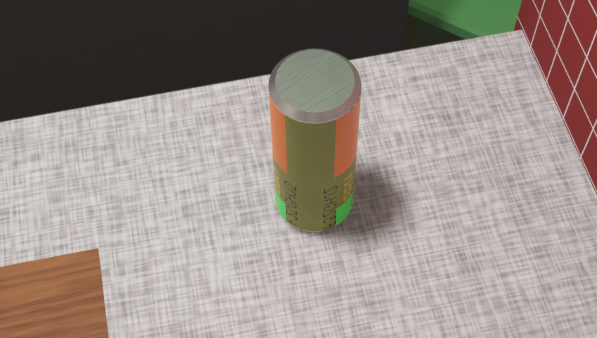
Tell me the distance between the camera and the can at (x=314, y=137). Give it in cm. 53.7
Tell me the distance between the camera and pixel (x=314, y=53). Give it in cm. 54.6
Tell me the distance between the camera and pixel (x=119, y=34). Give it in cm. 107.0
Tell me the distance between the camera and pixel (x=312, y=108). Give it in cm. 52.5
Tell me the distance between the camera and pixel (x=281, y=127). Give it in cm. 54.3
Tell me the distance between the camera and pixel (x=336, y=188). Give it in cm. 59.0
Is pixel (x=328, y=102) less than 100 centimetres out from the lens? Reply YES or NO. YES.
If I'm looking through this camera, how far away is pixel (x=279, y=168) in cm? 58.5
